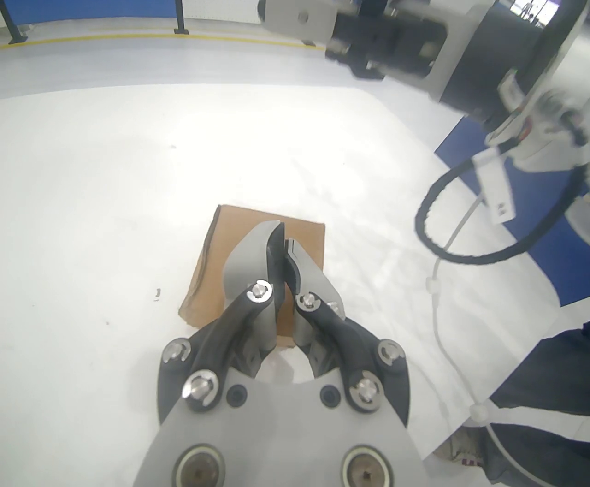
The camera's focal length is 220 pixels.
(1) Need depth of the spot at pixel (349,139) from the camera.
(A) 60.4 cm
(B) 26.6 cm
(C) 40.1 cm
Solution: (C) 40.1 cm
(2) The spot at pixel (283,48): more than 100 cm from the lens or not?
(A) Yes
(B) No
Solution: (A) Yes
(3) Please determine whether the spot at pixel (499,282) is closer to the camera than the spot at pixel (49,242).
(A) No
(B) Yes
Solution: (A) No
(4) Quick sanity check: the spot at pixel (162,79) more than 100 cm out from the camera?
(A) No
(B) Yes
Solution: (B) Yes
